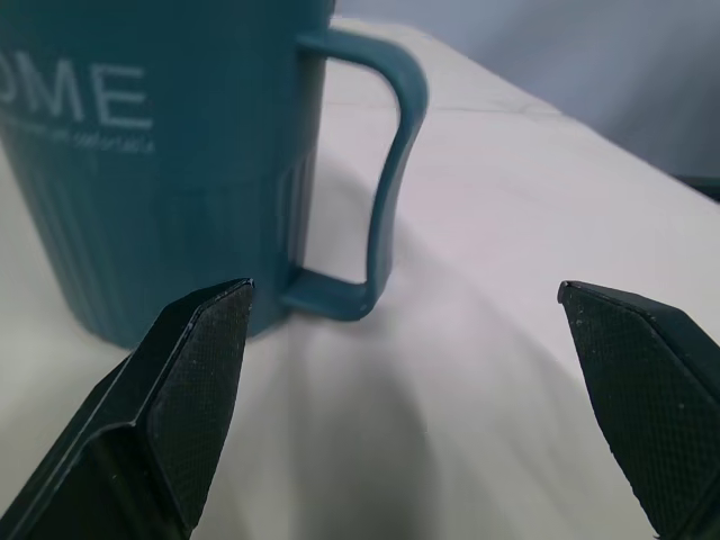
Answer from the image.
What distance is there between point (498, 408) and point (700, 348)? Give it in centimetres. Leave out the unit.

7.7

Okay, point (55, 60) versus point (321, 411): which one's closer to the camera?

point (55, 60)

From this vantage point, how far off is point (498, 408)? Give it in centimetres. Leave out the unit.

13.6

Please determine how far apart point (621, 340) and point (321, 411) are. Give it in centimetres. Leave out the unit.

8.1

